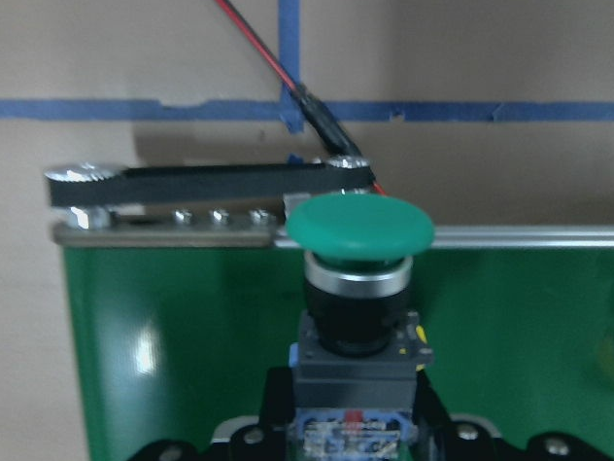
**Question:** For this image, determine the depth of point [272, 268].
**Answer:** Roughly 167 millimeters.

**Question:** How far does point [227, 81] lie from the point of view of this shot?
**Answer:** Roughly 216 millimeters.

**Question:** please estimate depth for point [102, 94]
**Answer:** Roughly 214 millimeters.

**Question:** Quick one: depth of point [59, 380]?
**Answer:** Roughly 256 millimeters.

